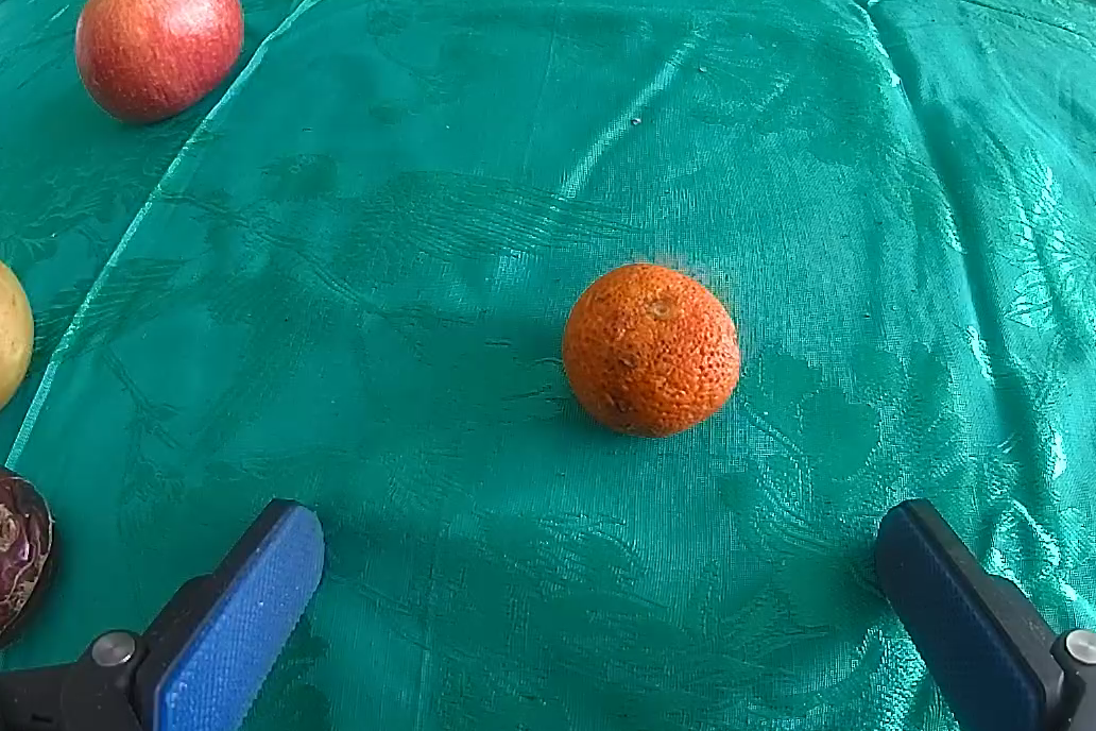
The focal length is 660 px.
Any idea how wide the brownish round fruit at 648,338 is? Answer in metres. 0.031 metres.
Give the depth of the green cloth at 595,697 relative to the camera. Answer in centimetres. 9.5 centimetres.
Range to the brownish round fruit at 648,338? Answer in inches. 4.3 inches.
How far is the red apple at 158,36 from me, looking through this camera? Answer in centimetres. 16.5 centimetres.
